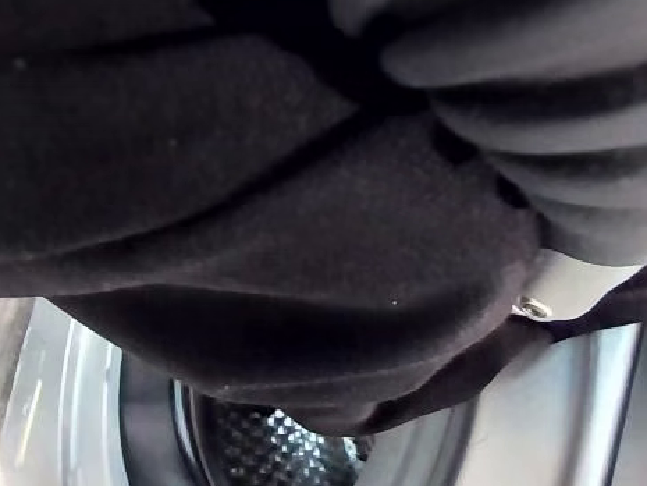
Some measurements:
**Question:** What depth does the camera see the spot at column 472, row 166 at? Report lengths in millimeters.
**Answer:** Around 71 mm.

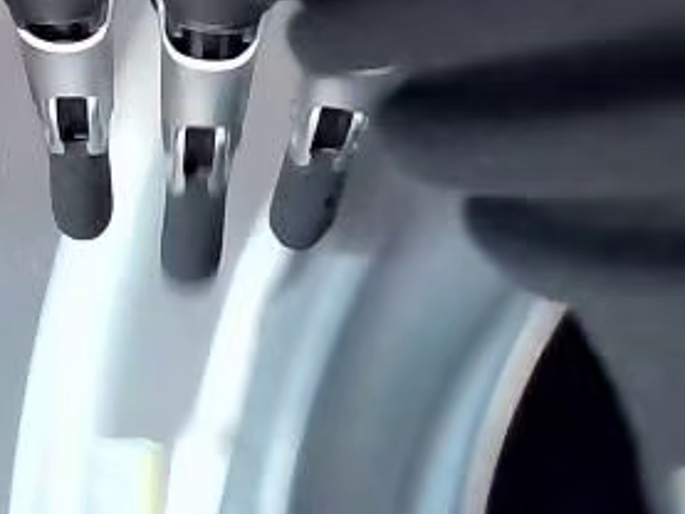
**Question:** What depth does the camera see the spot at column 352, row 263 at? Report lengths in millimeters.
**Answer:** Around 205 mm.

